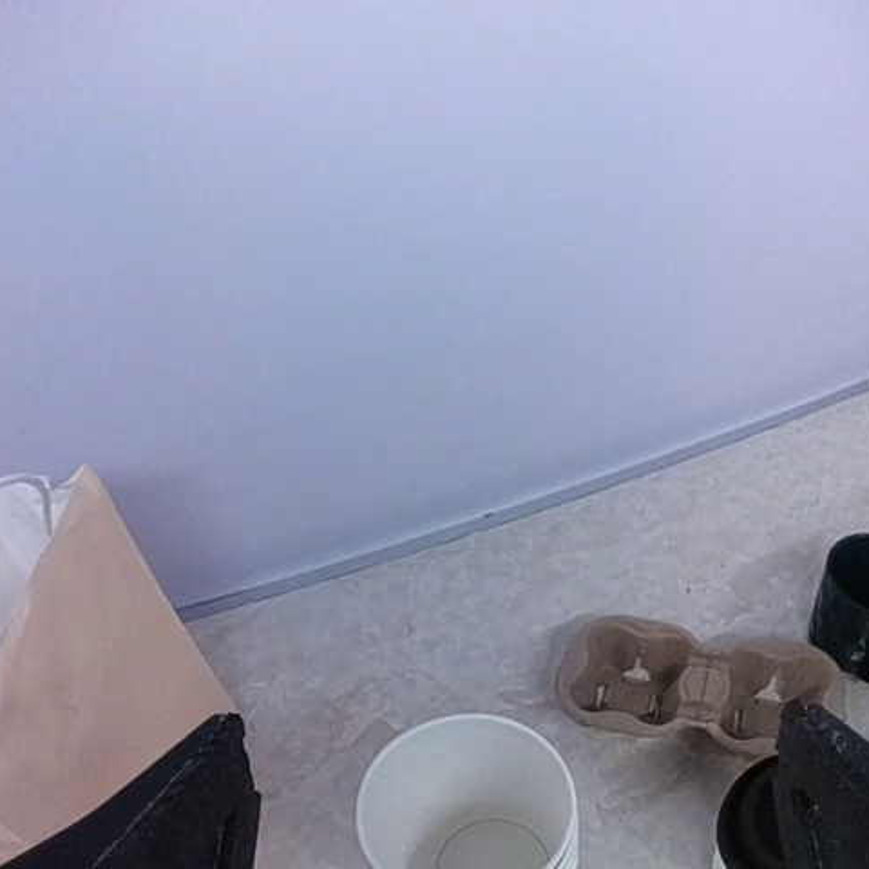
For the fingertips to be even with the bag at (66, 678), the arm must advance 4.4 inches.
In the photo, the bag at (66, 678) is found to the left of the gripper.
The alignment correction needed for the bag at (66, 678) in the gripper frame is 8.7 inches left and 5.2 inches down.
